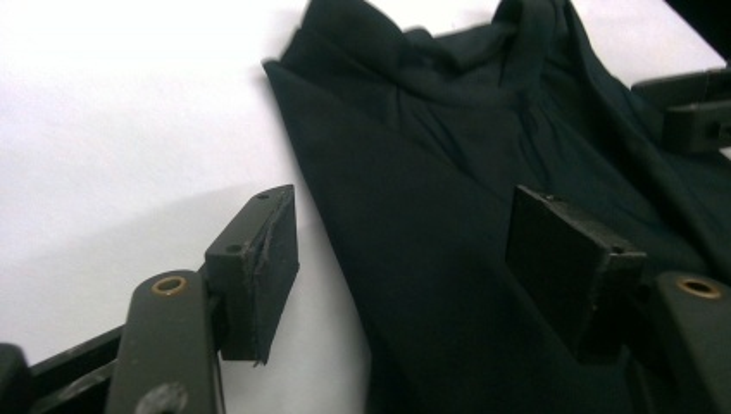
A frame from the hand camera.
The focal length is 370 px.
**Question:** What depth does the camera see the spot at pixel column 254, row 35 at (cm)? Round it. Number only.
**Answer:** 15

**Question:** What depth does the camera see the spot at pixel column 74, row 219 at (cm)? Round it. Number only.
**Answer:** 10

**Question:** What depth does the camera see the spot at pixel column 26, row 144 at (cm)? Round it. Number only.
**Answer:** 10

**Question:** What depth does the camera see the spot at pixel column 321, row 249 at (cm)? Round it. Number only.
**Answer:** 10

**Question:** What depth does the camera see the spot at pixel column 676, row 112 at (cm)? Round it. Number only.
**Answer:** 19

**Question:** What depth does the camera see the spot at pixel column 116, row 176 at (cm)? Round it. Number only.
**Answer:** 11

